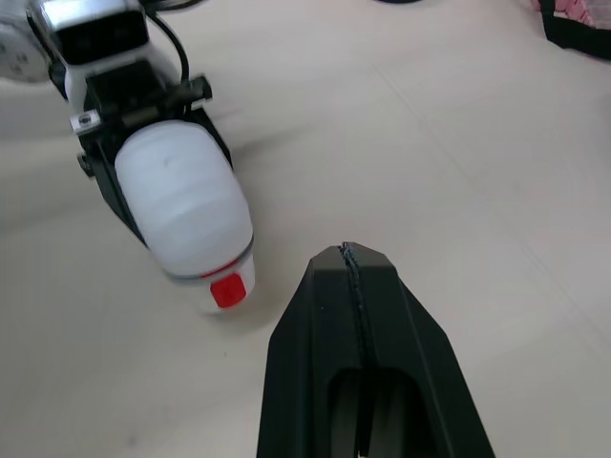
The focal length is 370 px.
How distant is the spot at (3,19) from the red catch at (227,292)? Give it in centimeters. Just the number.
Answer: 20.4
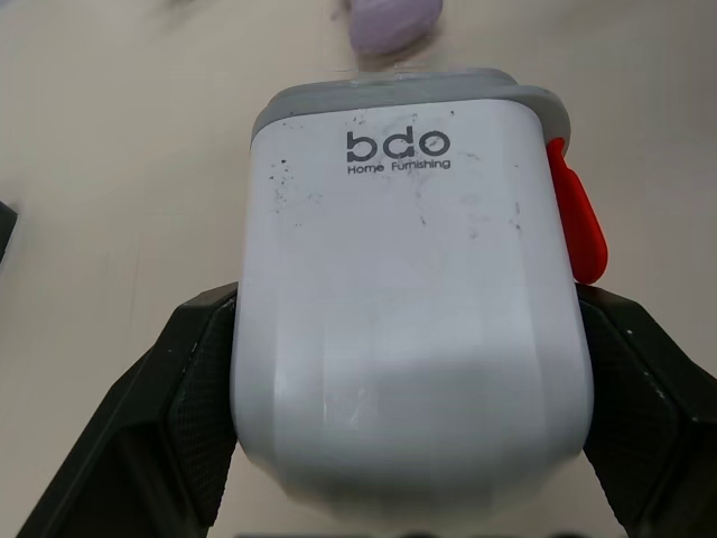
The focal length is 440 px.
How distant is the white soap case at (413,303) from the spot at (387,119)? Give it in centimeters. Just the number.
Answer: 3.9
